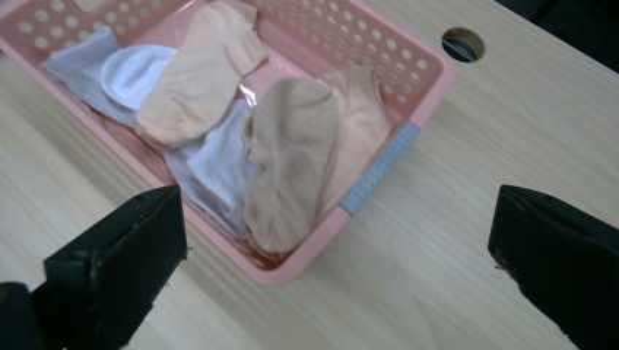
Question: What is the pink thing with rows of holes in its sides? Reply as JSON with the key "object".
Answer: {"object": "basket"}

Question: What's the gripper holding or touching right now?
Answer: The gripper isn't holding anything; its black jaws are open and empty.

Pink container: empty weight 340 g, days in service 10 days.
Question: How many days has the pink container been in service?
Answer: The pink container has been in service for 10 days.

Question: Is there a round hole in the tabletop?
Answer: Yes, near the top right.

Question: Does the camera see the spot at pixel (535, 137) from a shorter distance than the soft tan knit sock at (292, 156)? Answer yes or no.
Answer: No.

